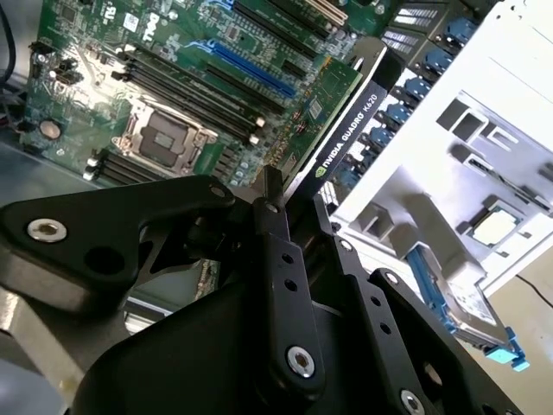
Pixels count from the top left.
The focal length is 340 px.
- Which one is more in the foreground, point x=153, y=78 or the gpu at x=346, y=113?
- the gpu at x=346, y=113
- How far is point x=296, y=215 from where the picture was taken?
- 0.141 m
- Point x=378, y=137 is less than 0.52 m from camera, true? True or false?
- true
- In this picture, how far from the camera is point x=538, y=98?
- 0.376 m
- Point x=496, y=297 — depth?
- 0.608 m
- depth from camera for point x=109, y=324
- 0.066 m
